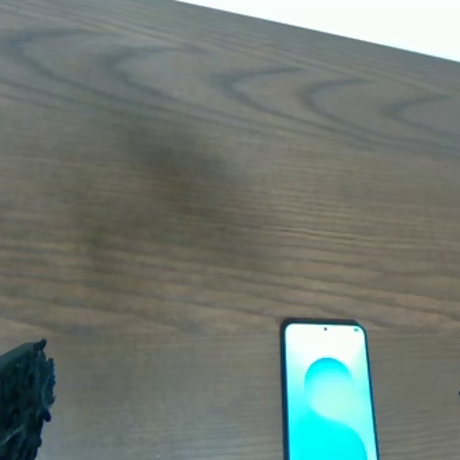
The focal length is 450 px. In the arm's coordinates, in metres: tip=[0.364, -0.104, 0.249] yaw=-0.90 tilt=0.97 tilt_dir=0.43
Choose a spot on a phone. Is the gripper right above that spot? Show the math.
Phone: pixel (325, 363)
Spot straight below the gripper: (137, 418)
Error right in the image ≈ 0.143 m
Error up in the image ≈ 0.044 m
Image right, in the arm's axes = (cos(yaw), sin(yaw)) = (cos(-0.90), sin(-0.90)) = (0.622, -0.783)
Image up, in the arm's axes = (-sin(yaw), cos(yaw)) = (0.783, 0.622)
Move = error right · image right + error up · image up = 0.143 · (0.622, -0.783) + 0.044 · (0.783, 0.622) = (0.123, -0.085) m
Target = tip + move = (0.364, -0.104) + (0.123, -0.085) = (0.487, -0.189) m
Distance to move = √(0.123² + (-0.085)²) = 0.150 m
Lined up (within 0.02 m)? 0.150 ≥ 0.02, so no
